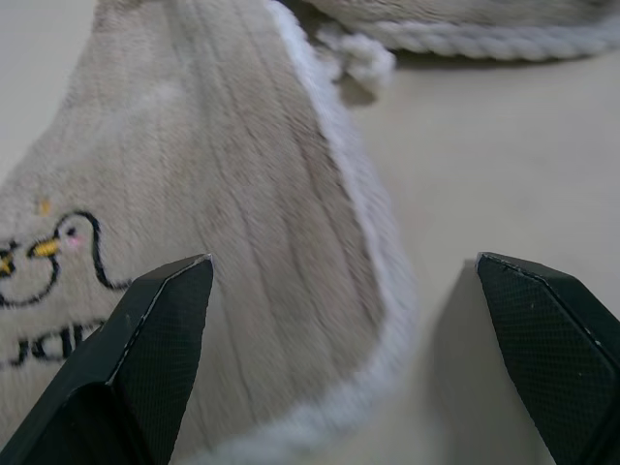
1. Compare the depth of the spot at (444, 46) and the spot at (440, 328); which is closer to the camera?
spot at (440, 328)
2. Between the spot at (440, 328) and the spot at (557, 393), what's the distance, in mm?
27
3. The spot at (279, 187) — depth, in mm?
105
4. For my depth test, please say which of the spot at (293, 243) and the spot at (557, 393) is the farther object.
spot at (293, 243)
